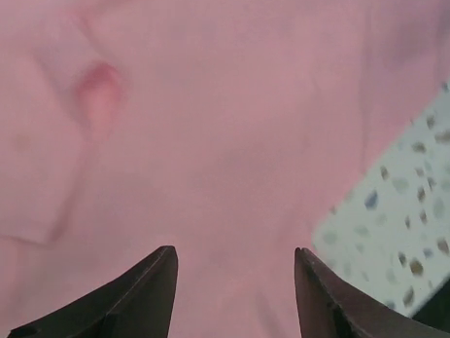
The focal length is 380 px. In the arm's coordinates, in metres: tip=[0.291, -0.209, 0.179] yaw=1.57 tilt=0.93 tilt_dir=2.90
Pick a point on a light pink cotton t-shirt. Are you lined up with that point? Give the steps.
Light pink cotton t-shirt: pixel (230, 100)
Going straight down, the gripper lands at: (179, 231)
Gap right in the picture ≈ 0.039 m
Gap up in the picture ≈ 0.107 m
Picture right, in the arm's axes = (cos(yaw), sin(yaw)) = (cos(1.57), sin(1.57)) = (0.001, 1.000)
Picture up, in the arm's axes = (-sin(yaw), cos(yaw)) = (-1.000, 0.001)
Move = gap right × picture right + gap up × picture up = 0.039 × (0.001, 1.000) + 0.107 × (-1.000, 0.001) = (-0.107, 0.039) m
New position = tip + move = (0.291, -0.209) + (-0.107, 0.039) = (0.184, -0.170) m
Distance to move = √((-0.107)² + 0.039²) = 0.114 m
Lined up (within 0.02 m)? 0.114 ≥ 0.02, so no
